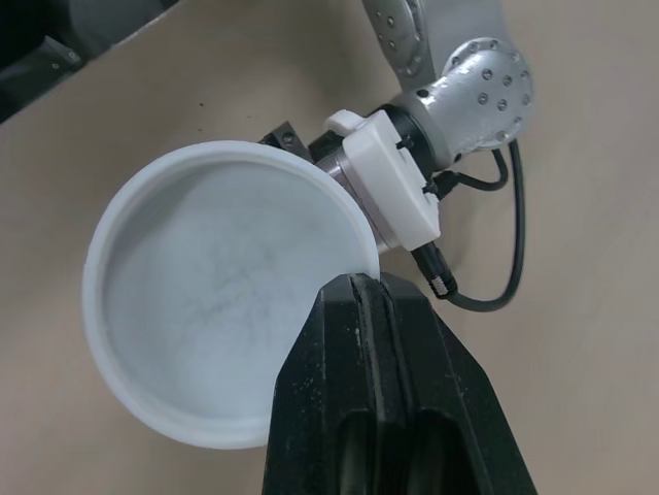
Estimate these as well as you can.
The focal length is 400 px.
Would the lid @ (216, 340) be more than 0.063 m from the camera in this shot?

Yes

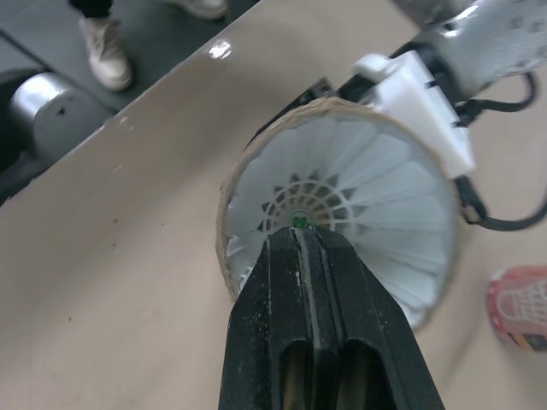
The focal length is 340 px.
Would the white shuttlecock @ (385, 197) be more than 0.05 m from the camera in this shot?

Yes

